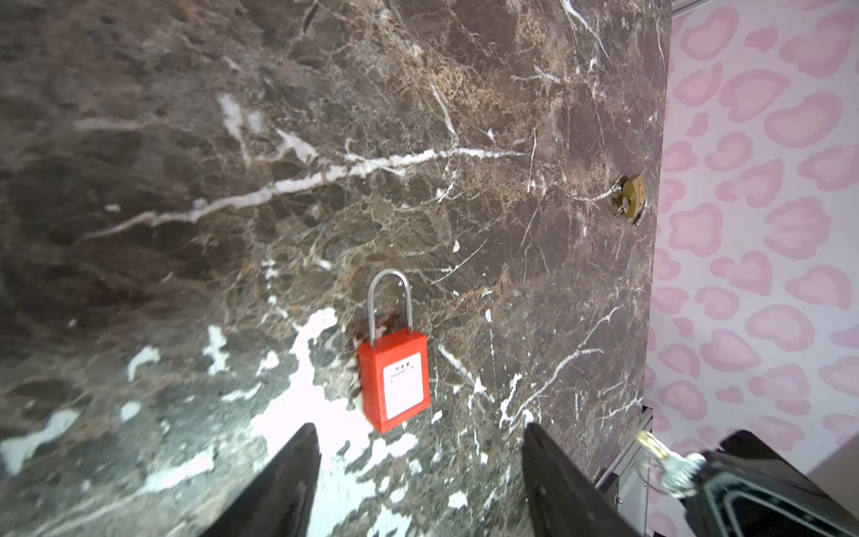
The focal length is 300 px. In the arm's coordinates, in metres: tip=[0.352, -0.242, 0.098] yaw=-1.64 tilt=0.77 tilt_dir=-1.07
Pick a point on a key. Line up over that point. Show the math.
Key: at (671, 469)
Spot straight below the gripper: (310, 359)
Error right in the image ≈ 0.136 m
Error up in the image ≈ -0.051 m
Image right, in the arm's axes = (cos(yaw), sin(yaw)) = (cos(-1.64), sin(-1.64)) = (-0.069, -0.998)
Image up, in the arm's axes = (-sin(yaw), cos(yaw)) = (0.998, -0.069)
Move = error right × image right + error up × image up = 0.136 × (-0.069, -0.998) + (-0.051) × (0.998, -0.069) = (-0.060, -0.132) m
Target = tip + move = (0.352, -0.242) + (-0.060, -0.132) = (0.292, -0.374) m
Distance to move = √((-0.060)² + (-0.132)²) = 0.145 m
Lined up to begin with (within 0.02 m)? 0.145 ≥ 0.02, so no
